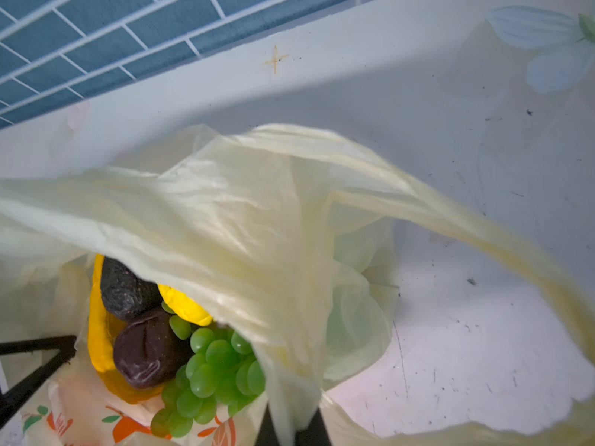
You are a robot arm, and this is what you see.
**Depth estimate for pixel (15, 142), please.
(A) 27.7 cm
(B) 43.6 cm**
B

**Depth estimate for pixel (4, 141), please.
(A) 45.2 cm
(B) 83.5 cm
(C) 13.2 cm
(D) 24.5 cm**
A

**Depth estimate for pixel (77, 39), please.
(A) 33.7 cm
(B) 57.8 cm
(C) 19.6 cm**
A

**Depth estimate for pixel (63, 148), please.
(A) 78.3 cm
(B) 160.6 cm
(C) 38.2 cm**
C

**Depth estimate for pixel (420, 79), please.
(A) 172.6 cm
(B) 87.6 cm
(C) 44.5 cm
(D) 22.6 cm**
D

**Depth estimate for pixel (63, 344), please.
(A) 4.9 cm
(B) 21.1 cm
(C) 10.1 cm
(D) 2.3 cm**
B

